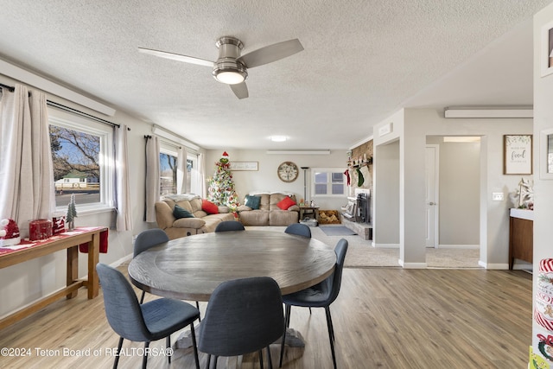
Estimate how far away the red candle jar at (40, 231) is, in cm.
228.5
